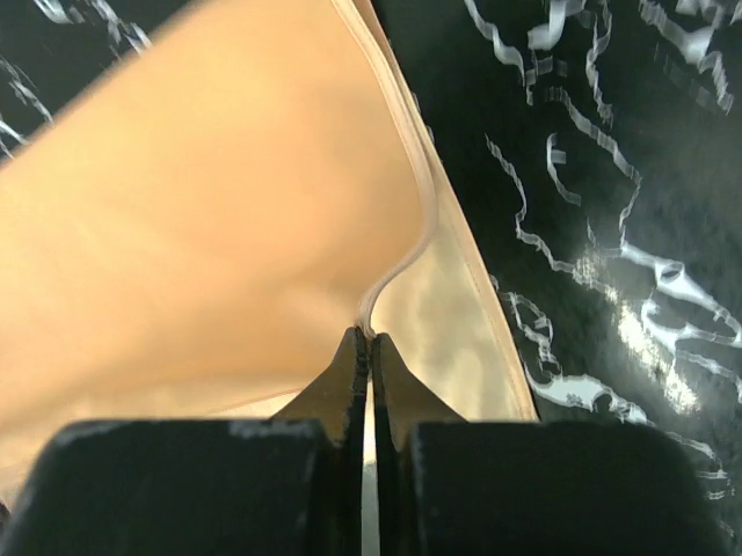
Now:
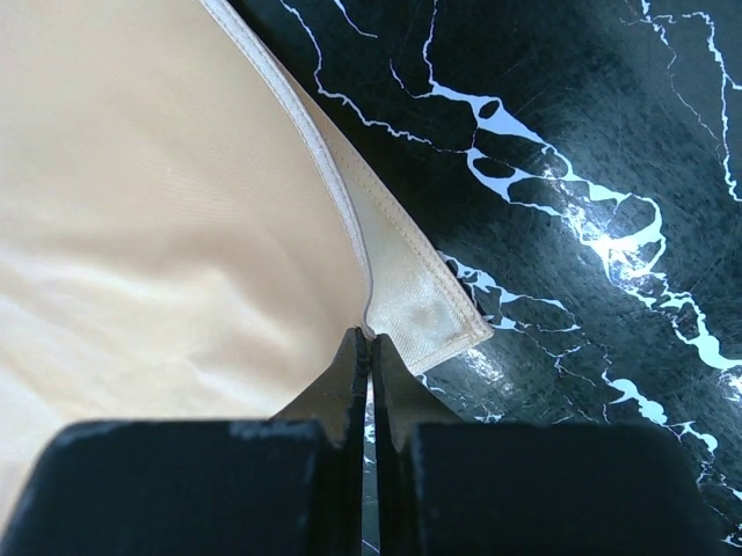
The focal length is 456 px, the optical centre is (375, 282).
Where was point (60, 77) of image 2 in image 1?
[289, 183]
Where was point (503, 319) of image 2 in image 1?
hidden
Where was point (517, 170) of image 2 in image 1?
[687, 327]
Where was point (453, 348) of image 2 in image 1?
hidden
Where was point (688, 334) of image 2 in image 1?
out of view
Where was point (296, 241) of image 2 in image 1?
[466, 351]
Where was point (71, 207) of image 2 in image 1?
[260, 285]
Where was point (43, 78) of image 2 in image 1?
[273, 182]
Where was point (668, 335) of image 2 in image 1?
out of view
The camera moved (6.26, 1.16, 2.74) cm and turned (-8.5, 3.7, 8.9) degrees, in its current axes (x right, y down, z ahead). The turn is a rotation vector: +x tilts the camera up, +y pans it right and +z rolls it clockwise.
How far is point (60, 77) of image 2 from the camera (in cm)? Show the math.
In image 1: (289, 183)
Lens distortion: small
Corrected for the turn = (289, 183) rotated by (8.5, -3.7, -8.9) degrees = (233, 125)
Shift in x = 233 - 60 = 173 px
Pixels from centre = 233 - 375 = -142 px
Depth = (focal length · move right - pixels from centre · move ahead) / shift = (456 · 6.26 - (-142) · 2.74) / 173 = (2854.56 - (-389.08)) / 173 = 3243.64 / 173 = 18.7 cm
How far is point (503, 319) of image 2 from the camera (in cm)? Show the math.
In image 1: hidden, so can't triangulate
Depth by eye ≈ 18.5 cm
